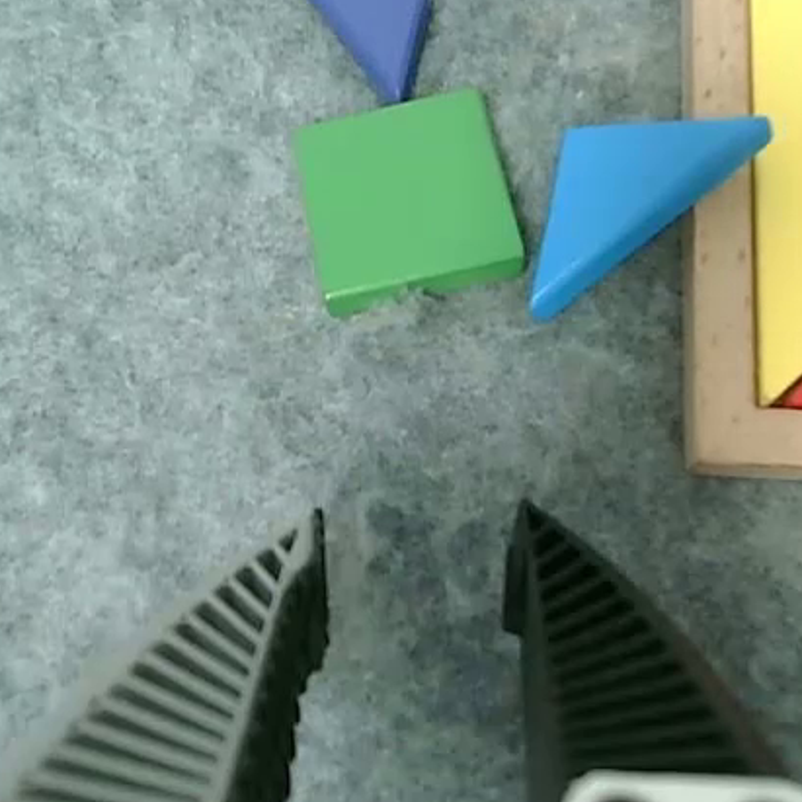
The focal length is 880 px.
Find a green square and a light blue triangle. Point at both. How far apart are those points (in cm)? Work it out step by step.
Green square: pixel (406, 198), depth ≈ 15.4 cm
Light blue triangle: pixel (631, 190), depth ≈ 14.7 cm
Offset across the image ≈ 3.7 cm
Depth offset = 15.4 - 14.7 = 0.7 cm
Total distance = √(offset across the image² + depth offset²) = √(3.7² + 0.7²) = 3.8 cm
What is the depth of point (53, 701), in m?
0.15
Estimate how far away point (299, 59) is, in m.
0.17
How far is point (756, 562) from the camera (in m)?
0.15
